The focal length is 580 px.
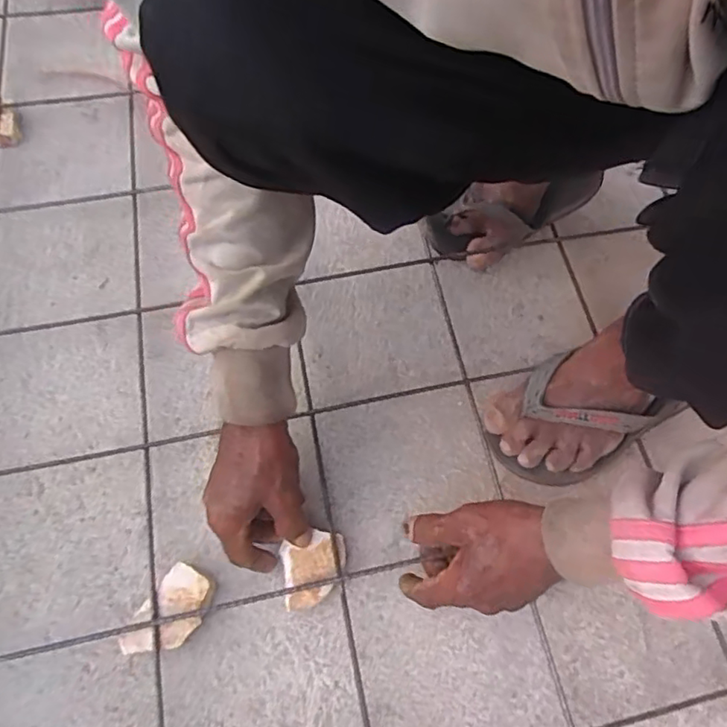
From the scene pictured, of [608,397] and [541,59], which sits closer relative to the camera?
[541,59]

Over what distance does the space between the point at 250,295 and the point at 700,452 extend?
0.301m

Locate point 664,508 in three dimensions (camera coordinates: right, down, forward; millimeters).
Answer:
(165, 79, 308)

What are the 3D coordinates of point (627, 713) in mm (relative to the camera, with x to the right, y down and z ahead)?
(215, 285, 458)

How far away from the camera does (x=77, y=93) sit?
29.88 inches

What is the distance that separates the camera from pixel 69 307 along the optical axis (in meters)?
0.619

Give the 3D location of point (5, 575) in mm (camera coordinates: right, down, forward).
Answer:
(-303, 180, 511)

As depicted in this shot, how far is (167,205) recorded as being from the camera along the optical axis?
662 millimetres

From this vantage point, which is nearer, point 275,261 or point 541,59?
point 541,59

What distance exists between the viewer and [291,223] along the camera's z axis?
0.429 metres

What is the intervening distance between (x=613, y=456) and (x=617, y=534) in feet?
0.832

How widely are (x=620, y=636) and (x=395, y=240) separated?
0.449m

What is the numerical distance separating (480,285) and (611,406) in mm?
199

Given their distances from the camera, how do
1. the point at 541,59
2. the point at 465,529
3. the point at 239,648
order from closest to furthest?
the point at 541,59
the point at 465,529
the point at 239,648

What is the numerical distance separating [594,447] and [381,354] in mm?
226

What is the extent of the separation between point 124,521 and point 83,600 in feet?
0.222

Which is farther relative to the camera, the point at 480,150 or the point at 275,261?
the point at 275,261

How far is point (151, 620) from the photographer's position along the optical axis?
473 millimetres

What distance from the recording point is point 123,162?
0.700m

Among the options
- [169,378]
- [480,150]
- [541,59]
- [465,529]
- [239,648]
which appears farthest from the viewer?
[169,378]

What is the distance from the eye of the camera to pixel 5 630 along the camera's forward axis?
1.605ft

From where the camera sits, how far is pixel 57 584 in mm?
506

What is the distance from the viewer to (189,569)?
0.490m
